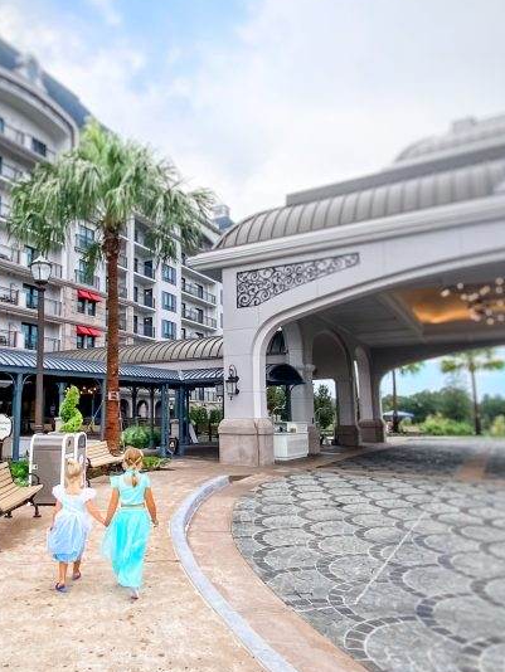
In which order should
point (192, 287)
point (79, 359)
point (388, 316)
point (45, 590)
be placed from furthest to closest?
point (192, 287)
point (79, 359)
point (45, 590)
point (388, 316)

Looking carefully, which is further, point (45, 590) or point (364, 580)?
point (45, 590)

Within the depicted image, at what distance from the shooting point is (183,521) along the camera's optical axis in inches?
268

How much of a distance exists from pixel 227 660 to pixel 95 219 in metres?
10.1

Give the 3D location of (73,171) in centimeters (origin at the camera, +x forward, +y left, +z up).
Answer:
(961, 379, 341)

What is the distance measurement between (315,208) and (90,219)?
8772mm

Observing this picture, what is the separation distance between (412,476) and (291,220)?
10.8ft

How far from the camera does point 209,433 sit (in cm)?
2271

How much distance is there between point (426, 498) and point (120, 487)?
3139 millimetres

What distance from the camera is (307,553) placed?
3.40 meters

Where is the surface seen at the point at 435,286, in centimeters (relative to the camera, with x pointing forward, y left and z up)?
(242, -81, 22)

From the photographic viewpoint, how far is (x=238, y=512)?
6540 millimetres

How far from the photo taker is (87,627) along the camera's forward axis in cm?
384

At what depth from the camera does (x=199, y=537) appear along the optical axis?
6275 millimetres

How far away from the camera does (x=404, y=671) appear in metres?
3.14

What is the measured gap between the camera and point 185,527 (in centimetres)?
672

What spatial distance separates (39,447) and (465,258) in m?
8.27

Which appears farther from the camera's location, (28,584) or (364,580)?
(28,584)

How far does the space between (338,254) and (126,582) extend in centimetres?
360

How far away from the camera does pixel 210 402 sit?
3551 cm

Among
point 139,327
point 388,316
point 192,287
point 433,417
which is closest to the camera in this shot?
point 433,417

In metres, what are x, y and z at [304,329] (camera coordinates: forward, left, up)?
(9.37, -0.85, 0.11)

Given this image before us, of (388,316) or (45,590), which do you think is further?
(45,590)
